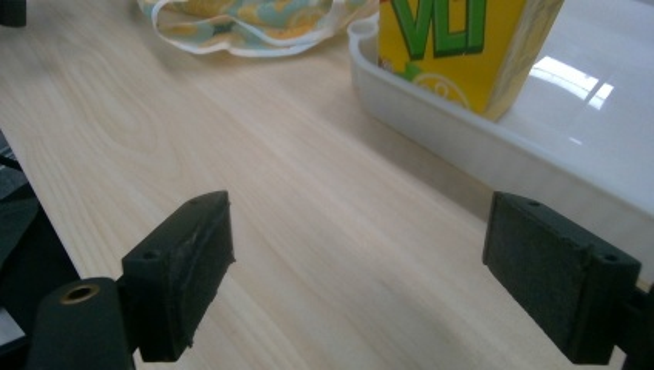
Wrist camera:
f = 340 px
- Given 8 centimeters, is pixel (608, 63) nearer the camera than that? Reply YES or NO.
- NO
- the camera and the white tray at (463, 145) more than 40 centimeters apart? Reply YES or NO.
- NO
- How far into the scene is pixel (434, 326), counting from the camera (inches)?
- Its depth is about 5 inches.
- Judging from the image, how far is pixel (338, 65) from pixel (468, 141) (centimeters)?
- Best guess: 11 centimeters.
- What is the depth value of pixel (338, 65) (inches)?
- 9 inches or so.
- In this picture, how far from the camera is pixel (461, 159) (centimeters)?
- Pixel (461, 159) sits about 16 centimeters away.
